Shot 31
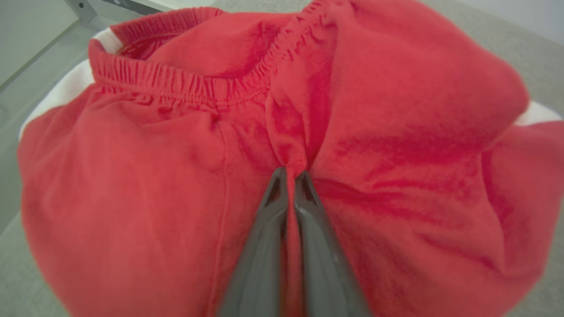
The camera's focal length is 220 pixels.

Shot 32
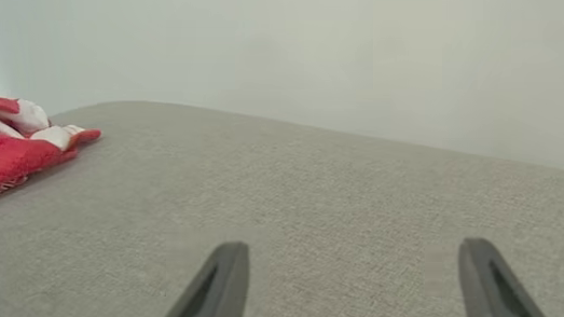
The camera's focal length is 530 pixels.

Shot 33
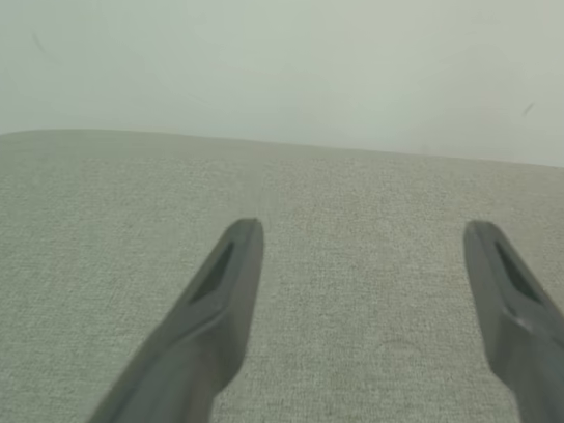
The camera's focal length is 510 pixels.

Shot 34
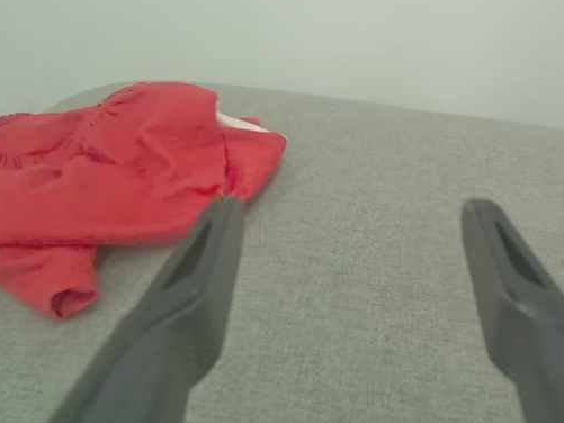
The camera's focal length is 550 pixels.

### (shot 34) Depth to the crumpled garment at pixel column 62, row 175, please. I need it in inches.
12.1

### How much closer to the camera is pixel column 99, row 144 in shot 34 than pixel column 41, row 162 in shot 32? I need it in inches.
2.6

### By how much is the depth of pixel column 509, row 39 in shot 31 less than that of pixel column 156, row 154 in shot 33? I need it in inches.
11.2

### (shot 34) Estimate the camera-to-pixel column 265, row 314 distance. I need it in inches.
10.2

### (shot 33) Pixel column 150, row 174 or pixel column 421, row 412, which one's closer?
pixel column 421, row 412

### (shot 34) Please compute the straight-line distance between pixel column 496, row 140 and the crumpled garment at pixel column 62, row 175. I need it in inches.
12.1

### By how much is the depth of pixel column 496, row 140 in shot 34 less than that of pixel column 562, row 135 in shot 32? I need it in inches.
3.0

